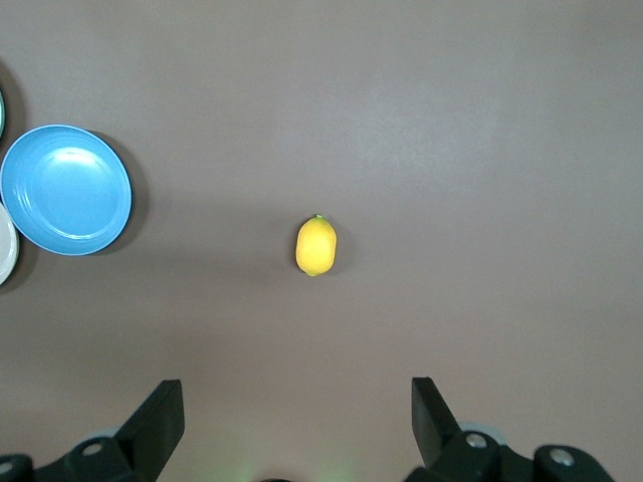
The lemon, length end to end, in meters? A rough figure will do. 0.09 m
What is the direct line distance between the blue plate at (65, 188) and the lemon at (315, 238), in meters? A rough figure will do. 0.40 m
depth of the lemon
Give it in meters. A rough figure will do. 0.56 m
